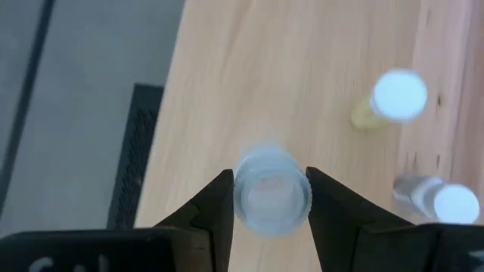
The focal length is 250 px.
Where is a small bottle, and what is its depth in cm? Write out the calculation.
Location: (395, 102)
Edge pixels: (374, 88), (407, 121)
Apparent size = √((407 − 374)² + (121 − 88)²) = 47 px
Real size ≈ 2.4 cm
Distance = focal length × real size ÷ apparent size = 250 × 2.4 ÷ 47 = 12.8 cm
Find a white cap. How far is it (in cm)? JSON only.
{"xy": [456, 202], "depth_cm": 22.7}
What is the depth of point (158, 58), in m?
1.233
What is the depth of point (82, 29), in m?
1.321
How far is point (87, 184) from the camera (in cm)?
122.5
